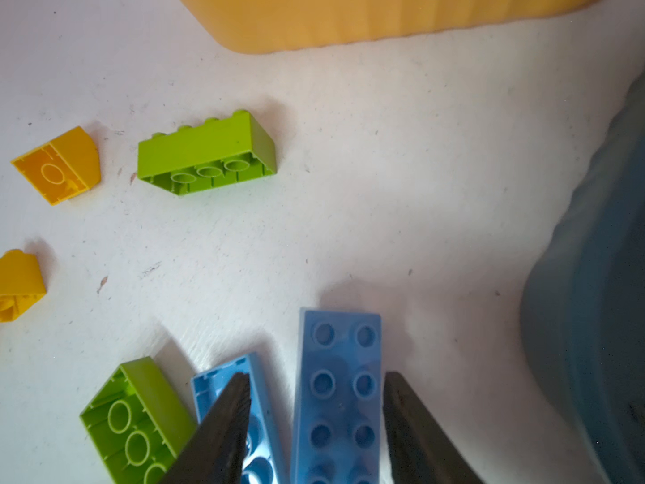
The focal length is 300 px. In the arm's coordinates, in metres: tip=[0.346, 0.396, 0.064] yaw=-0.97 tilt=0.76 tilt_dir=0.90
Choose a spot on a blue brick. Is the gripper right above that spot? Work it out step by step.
Blue brick: at (339, 396)
Going straight down, the gripper lands at: (321, 375)
Offset right in the picture ~ 0.005 m
Offset up in the picture ~ -0.006 m
Picture right, in the arm's axes = (cos(yaw), sin(yaw)) = (cos(-0.97), sin(-0.97)) = (0.565, -0.825)
Picture up, in the arm's axes = (-sin(yaw), cos(yaw)) = (0.825, 0.565)
Move = offset right * picture right + offset up * picture up = 0.005 * (0.565, -0.825) + (-0.006) * (0.825, 0.565) = (-0.002, -0.008) m
New position = tip + move = (0.346, 0.396) + (-0.002, -0.008) = (0.344, 0.388) m
Length of the move = sqrt((-0.002)**2 + (-0.008)**2) = 0.008 m
Lined up (within 0.02 m)? 0.008 < 0.02, so yes
